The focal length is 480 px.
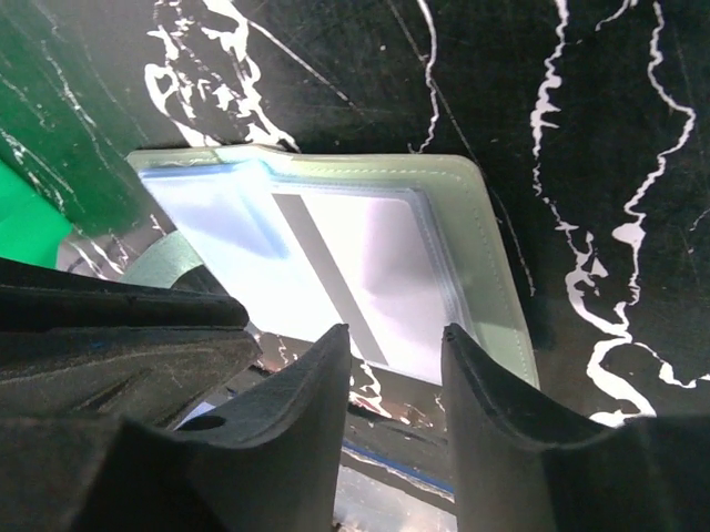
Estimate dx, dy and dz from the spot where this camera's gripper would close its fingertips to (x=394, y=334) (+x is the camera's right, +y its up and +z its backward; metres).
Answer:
(0.009, -0.008, -0.039)

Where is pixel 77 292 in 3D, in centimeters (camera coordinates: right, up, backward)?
(-7.9, -0.7, -14.4)

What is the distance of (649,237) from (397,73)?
0.234ft

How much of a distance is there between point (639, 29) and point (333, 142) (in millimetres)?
83

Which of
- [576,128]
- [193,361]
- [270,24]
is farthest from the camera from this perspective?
[193,361]

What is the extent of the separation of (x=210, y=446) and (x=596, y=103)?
0.304ft

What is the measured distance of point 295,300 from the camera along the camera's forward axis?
0.209 m

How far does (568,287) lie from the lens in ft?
0.437

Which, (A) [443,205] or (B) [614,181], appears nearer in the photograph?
(B) [614,181]

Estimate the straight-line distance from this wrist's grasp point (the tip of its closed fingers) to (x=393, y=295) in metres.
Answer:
0.023

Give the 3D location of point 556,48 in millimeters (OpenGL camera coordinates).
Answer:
(39, 42, -89)

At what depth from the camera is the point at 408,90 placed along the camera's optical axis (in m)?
0.114

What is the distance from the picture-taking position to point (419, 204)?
0.132m

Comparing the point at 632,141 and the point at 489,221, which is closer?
the point at 632,141

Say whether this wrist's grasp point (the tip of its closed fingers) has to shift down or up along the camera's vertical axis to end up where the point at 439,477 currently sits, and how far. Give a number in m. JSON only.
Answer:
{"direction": "down", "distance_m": 0.129}

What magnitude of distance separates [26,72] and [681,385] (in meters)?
0.264

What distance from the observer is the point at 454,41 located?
100 mm

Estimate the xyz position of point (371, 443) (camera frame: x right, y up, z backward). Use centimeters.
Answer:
(1.2, -13.1, -35.3)

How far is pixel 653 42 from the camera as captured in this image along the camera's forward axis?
0.080 meters

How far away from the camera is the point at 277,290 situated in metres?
0.210

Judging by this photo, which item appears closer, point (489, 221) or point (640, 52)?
point (640, 52)

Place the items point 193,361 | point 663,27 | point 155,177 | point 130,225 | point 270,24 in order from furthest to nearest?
point 130,225, point 155,177, point 193,361, point 270,24, point 663,27

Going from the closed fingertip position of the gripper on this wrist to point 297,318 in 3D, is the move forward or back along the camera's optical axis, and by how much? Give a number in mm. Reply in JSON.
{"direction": "forward", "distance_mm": 71}

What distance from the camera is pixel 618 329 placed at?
0.135 metres

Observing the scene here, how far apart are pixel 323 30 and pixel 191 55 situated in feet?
0.166

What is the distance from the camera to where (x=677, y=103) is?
0.278 feet

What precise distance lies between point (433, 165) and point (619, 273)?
0.057 metres
